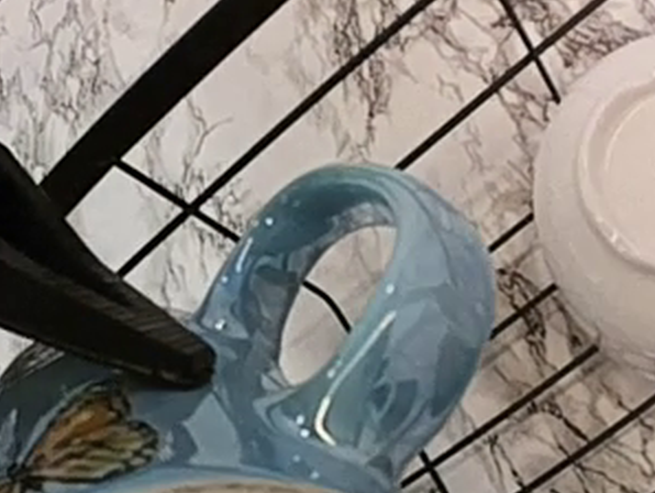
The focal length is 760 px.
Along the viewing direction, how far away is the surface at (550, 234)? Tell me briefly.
8.8 in.
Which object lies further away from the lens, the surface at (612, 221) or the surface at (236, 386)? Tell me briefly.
That's the surface at (612, 221).
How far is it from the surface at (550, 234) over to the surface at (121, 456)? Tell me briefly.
approx 6.7 in
